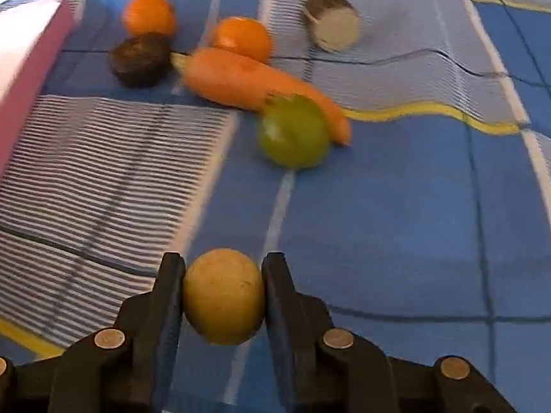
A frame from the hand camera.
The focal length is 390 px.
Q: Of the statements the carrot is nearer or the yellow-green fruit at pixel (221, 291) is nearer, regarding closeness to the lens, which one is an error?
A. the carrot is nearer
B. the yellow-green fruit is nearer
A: A. the carrot is nearer
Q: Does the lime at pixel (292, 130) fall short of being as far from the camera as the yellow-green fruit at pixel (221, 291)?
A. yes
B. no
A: B. no
